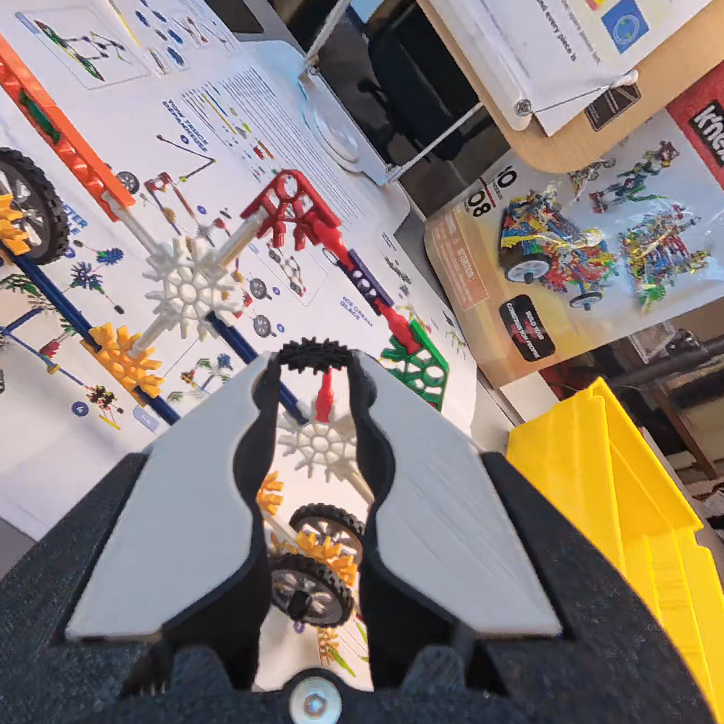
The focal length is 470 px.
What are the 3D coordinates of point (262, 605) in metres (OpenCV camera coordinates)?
(-0.016, 0.040, 0.071)

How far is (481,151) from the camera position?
3336 mm

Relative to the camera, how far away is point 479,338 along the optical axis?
0.532 meters

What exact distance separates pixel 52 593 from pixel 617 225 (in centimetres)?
52.2

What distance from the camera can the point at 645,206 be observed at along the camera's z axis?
0.466m

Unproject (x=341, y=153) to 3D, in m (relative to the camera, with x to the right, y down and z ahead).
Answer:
(-0.025, -0.209, 0.498)

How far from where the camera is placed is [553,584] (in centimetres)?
6.9

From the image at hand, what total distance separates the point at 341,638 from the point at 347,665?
13 mm

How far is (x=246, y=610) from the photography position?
0.218ft

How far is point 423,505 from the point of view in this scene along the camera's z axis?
82 millimetres

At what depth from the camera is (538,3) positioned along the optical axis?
39.4 cm

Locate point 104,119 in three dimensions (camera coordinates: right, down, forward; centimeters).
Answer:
(-15.5, -14.2, 27.8)

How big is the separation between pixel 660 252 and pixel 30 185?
0.477 m

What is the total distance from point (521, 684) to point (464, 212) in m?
0.557

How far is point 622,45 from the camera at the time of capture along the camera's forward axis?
1.328ft

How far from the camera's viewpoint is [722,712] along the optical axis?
0.367 meters
